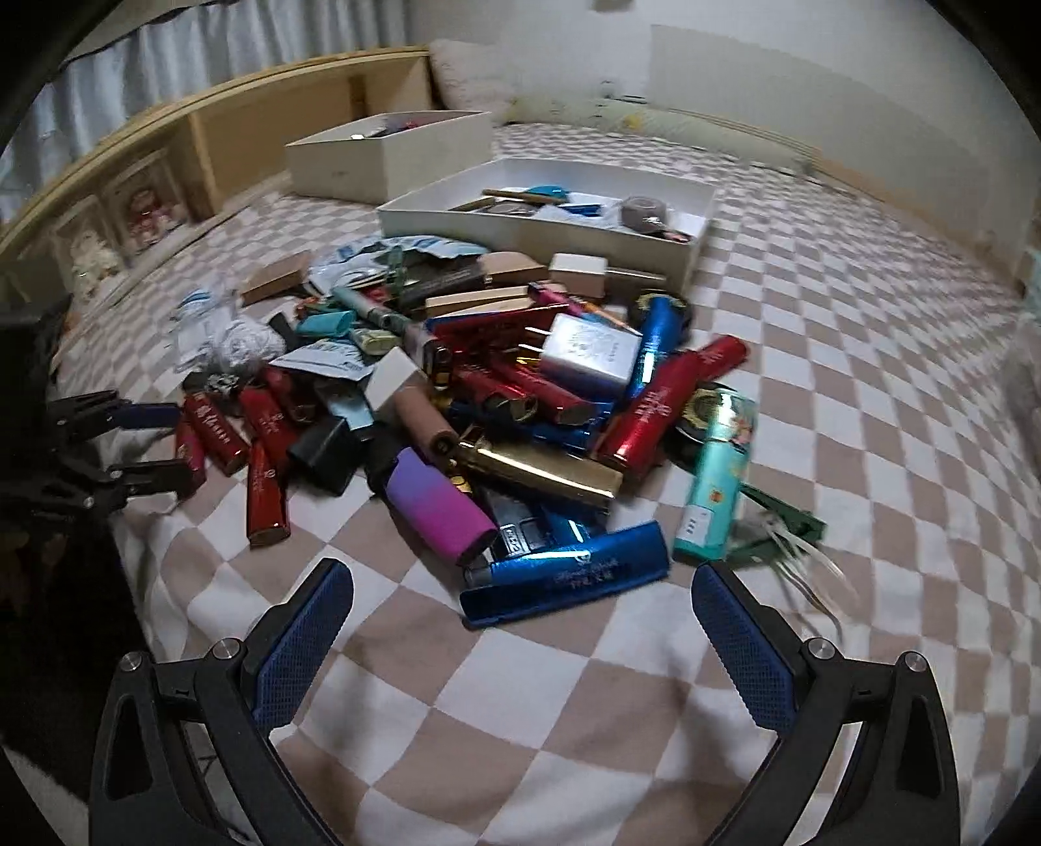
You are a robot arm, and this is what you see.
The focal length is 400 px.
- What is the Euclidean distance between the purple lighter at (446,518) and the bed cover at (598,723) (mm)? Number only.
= 91
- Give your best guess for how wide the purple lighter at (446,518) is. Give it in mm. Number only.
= 23
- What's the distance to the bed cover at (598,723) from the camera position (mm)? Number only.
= 109
